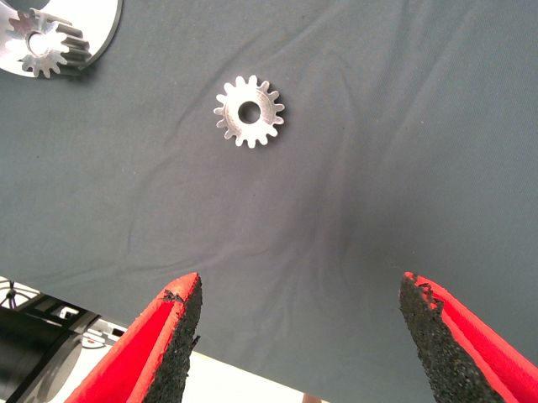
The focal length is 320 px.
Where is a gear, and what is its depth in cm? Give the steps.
Position in the image: (245, 92)
Edge pixels: (223, 87), (273, 136)
Apparent size = √((273 − 223)² + (136 − 87)²) = 70 px
True size ≈ 5.2 cm
Depth = focal length × true size / apparent size = 320 × 5.2 / 70 = 23.8 cm
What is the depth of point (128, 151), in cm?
26.6
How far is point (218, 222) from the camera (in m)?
0.284
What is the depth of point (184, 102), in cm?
25.2
